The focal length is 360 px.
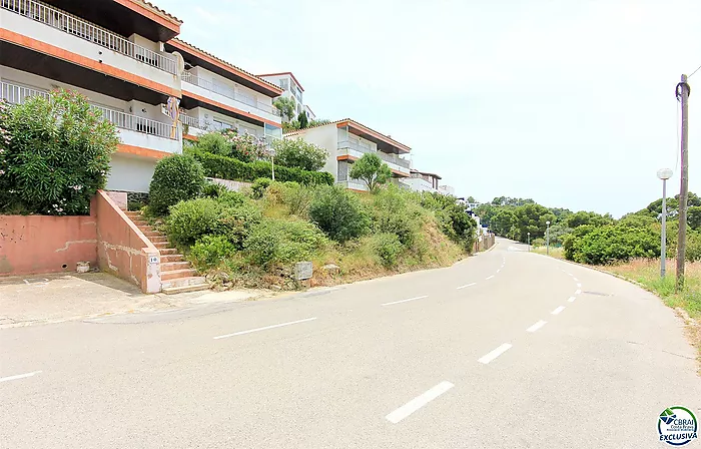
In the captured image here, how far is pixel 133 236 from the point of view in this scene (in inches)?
414

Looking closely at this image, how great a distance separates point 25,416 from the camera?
3.46 meters

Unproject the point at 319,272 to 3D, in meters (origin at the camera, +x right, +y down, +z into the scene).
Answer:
(-1.11, 1.72, 12.98)

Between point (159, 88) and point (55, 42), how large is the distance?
396 centimetres

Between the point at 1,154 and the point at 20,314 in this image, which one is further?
the point at 1,154

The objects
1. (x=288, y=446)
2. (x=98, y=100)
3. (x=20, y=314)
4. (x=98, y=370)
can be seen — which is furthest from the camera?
(x=98, y=100)

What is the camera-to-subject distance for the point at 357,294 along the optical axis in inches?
438

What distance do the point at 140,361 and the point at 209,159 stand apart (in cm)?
1398

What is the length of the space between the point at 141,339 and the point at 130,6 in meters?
15.7

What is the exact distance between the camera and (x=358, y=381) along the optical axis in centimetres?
435

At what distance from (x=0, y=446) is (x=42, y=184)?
10.7m

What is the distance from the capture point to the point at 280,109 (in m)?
47.9

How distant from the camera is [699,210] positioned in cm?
5600

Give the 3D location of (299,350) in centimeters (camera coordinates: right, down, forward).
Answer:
(-77, 192, 549)

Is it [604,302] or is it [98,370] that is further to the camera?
[604,302]

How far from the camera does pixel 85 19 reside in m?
16.1

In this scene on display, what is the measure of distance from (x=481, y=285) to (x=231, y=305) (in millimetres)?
9695

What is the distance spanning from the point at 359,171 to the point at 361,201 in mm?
8919

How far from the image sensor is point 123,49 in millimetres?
16734

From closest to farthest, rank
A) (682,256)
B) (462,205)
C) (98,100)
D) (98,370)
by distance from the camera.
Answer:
(98,370) < (682,256) < (98,100) < (462,205)

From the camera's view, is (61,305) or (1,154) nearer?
(61,305)

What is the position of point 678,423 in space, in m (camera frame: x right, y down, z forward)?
(3.34, 2.02, 3.64)

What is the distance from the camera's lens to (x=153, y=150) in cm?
1572
